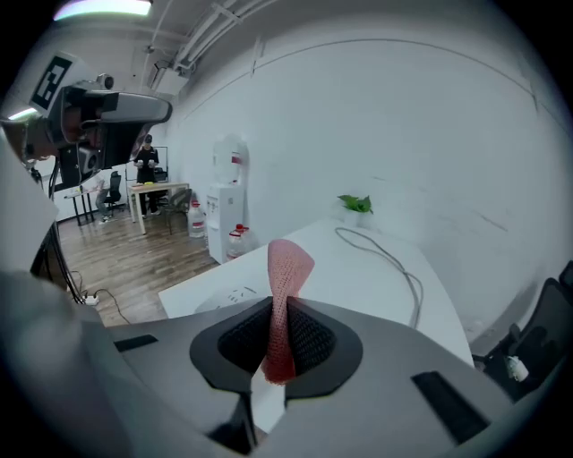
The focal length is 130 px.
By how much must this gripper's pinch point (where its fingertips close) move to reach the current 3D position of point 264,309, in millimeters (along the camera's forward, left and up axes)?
(-18, 7, -4)

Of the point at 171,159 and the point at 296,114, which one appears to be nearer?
the point at 296,114

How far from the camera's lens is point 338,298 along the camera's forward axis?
0.255 meters

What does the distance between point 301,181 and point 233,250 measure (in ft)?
2.809

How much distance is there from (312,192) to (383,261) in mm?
662

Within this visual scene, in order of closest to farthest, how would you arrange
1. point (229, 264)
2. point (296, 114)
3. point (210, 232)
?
point (229, 264) → point (296, 114) → point (210, 232)

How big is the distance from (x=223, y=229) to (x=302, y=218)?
2.552ft

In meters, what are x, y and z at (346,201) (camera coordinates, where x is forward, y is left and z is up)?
(0.745, -0.365, 0.168)

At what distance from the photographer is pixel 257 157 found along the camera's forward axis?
1142 mm

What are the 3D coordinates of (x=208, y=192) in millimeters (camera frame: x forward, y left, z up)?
(1224, 760, 375)

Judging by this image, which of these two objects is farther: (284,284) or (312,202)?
(312,202)

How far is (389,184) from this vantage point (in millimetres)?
649

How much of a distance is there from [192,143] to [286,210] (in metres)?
2.239

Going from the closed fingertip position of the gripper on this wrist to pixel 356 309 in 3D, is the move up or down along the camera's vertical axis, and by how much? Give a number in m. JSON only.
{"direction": "down", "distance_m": 0.103}

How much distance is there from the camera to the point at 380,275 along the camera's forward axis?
335 millimetres

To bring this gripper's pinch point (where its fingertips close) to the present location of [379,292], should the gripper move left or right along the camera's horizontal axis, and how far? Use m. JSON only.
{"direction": "right", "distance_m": 0.234}

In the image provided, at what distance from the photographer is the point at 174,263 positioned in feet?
4.261

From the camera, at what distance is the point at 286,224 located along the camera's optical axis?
3.709 feet

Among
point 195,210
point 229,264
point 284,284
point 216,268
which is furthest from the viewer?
point 195,210

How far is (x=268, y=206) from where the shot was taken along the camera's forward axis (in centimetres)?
119.4

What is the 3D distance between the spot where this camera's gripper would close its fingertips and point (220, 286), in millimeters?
190

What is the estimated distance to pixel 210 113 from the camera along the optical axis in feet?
4.640

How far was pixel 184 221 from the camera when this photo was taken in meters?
2.411

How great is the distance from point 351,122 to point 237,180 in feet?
3.600

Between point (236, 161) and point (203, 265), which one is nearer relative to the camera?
point (236, 161)

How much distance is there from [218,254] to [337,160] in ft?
4.675

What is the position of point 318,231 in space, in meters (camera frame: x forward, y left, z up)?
(0.615, -0.156, -0.004)
